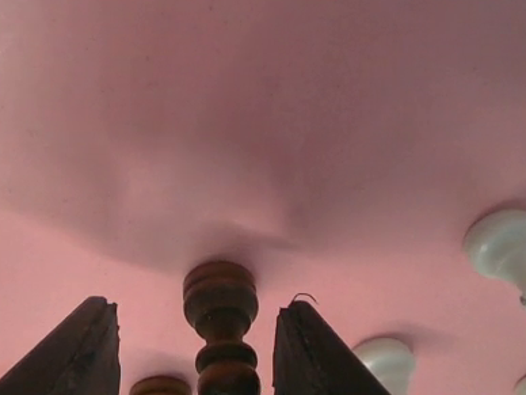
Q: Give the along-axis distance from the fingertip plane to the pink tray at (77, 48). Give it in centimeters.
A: 0.9 cm.
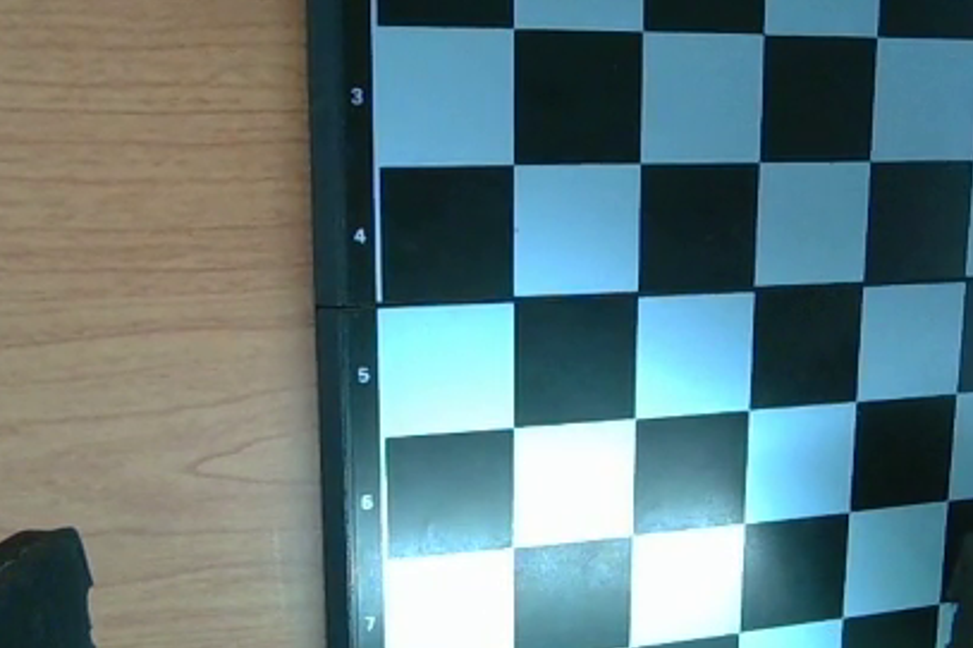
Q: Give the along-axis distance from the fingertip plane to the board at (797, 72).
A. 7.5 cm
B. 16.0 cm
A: B
